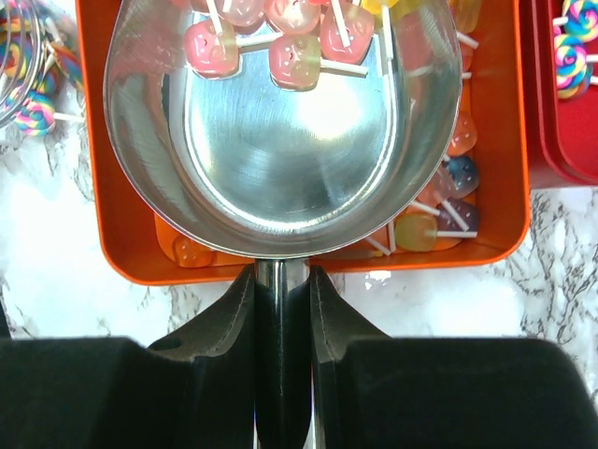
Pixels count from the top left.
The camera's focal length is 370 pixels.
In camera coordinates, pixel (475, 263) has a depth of 15.1 centimeters.
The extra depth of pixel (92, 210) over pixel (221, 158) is 7.9 centimeters.
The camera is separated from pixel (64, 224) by 22.1 centimeters.
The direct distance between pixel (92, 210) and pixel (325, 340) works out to 19.5 centimeters.
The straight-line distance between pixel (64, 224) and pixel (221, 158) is 14.2 centimeters.
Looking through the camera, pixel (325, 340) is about 7.8 centimeters away.
